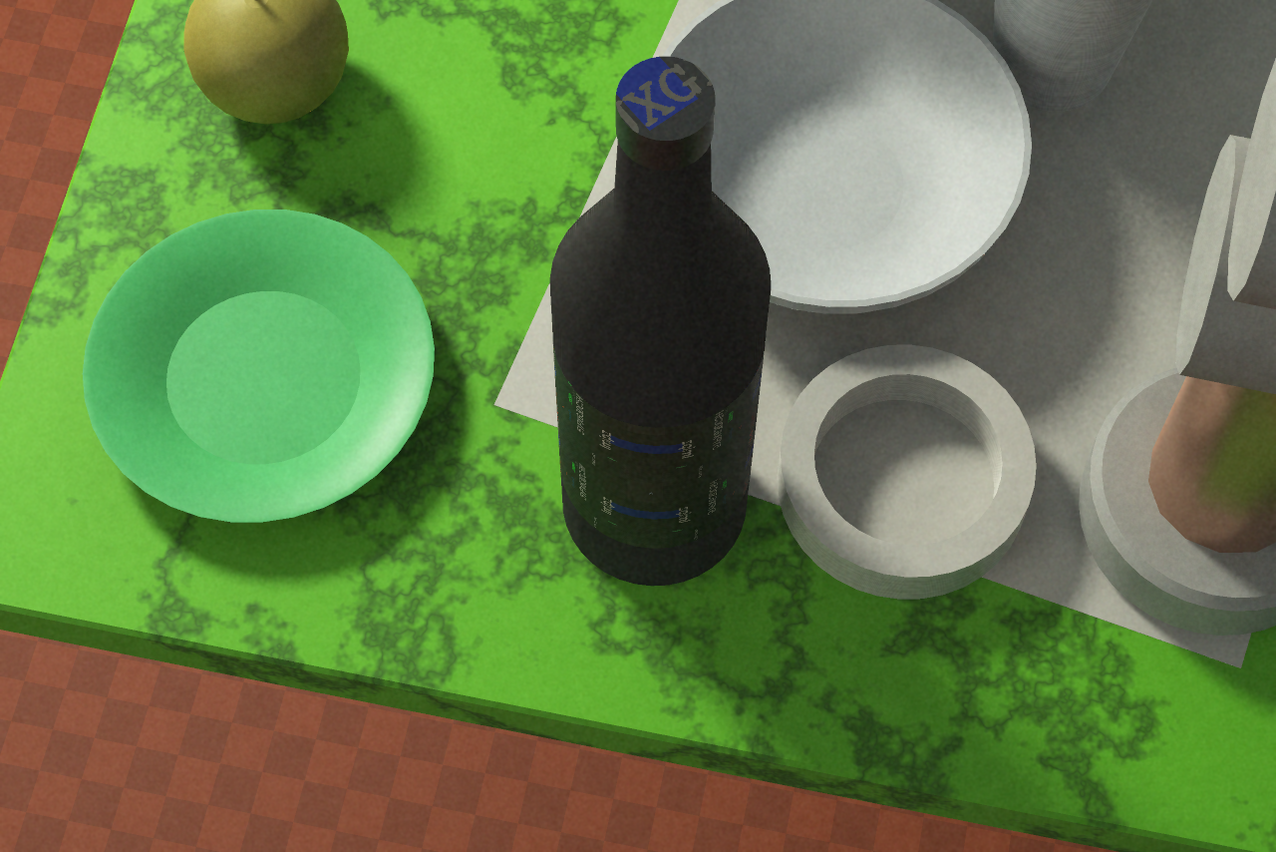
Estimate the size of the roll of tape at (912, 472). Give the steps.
Actual span: about 10.3 cm
Edges: (779, 453), (1033, 490)
Apparent span = sqrt((1033 - 779)^2 + (490 - 453)^2) = 257 px
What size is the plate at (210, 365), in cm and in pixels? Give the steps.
Actual span: about 14.4 cm
Edges: (84, 365), (433, 365)
Apparent span = 433 - 84 = 349 px
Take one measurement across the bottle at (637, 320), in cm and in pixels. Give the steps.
Actual span: about 7.3 cm
Edges: (552, 320), (767, 320)
Apparent span = 767 - 552 = 215 px
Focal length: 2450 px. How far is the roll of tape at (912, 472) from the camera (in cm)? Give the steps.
Distance from the camera = focal length * actual span / apparent span = 2450 * 10.3 / 257 = 98.2 cm
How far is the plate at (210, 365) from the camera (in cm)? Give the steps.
Distance from the camera = focal length * actual span / apparent span = 2450 * 14.4 / 349 = 101.1 cm
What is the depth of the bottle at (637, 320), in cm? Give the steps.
Distance from the camera = focal length * actual span / apparent span = 2450 * 7.3 / 215 = 83.2 cm
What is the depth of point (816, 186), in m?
1.068
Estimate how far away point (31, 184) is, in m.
2.080
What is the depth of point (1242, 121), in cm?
108.8
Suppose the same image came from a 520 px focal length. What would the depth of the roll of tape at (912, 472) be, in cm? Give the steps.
Distance from the camera = focal length * actual span / apparent span = 520 * 10.3 / 257 = 20.8 cm
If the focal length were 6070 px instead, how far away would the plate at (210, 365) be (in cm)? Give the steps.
Distance from the camera = focal length * actual span / apparent span = 6070 * 14.4 / 349 = 250.5 cm
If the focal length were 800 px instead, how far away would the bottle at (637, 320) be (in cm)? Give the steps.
Distance from the camera = focal length * actual span / apparent span = 800 * 7.3 / 215 = 27.2 cm
